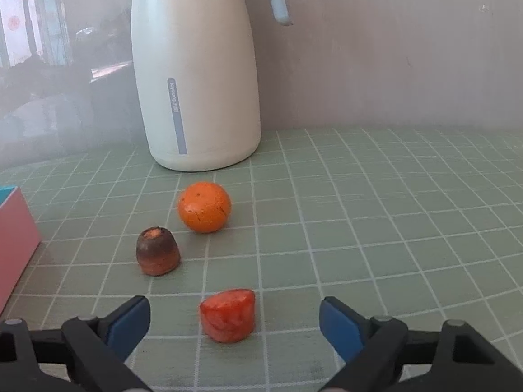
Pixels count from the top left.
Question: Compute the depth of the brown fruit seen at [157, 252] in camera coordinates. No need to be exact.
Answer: 22 cm

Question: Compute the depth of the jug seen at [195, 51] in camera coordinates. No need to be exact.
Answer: 28 cm

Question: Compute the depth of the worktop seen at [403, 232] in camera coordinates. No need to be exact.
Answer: 24 cm

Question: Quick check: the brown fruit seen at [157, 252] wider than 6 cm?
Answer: nope

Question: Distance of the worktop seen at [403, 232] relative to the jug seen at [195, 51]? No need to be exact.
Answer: 24 cm

